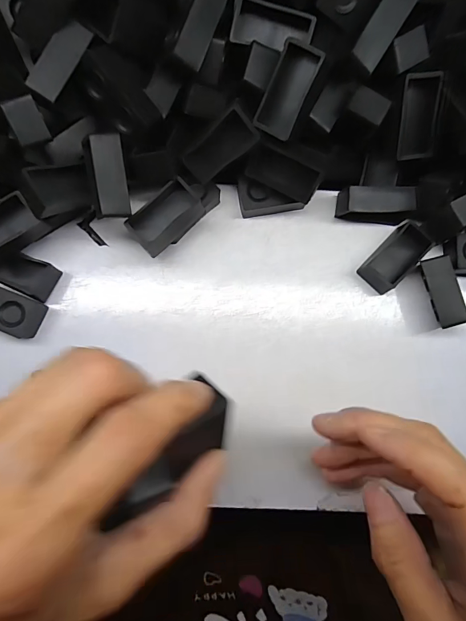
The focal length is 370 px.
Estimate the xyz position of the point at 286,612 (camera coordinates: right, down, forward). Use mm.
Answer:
(39, 224, 275)

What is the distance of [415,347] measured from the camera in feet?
0.776

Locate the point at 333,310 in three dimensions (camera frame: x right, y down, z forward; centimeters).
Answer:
(6.4, 0.0, 23.6)

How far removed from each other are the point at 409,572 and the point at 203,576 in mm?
191

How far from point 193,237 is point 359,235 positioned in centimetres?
10.8

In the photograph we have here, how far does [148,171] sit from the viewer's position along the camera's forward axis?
20.8 centimetres

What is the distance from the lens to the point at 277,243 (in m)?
0.240

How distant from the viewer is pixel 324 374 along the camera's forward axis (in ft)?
0.758

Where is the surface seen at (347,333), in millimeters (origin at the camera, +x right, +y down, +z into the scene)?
(72, 14, 235)

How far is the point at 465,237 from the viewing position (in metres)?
0.230

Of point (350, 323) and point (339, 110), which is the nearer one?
point (339, 110)

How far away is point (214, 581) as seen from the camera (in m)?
0.283

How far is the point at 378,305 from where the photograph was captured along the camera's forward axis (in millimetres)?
237

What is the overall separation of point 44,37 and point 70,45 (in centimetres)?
1.2

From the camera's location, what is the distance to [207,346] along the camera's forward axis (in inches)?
9.07

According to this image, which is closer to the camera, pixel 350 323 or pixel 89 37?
pixel 89 37

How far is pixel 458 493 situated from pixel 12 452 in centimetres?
14.5

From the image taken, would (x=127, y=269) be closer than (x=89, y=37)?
No

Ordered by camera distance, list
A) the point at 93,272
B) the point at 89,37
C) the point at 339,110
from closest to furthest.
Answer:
the point at 89,37 < the point at 339,110 < the point at 93,272

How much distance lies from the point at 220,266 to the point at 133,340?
0.071m

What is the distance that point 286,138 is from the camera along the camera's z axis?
0.640ft

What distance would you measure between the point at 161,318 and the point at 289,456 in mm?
114

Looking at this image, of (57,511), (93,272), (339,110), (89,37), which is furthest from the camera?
(93,272)
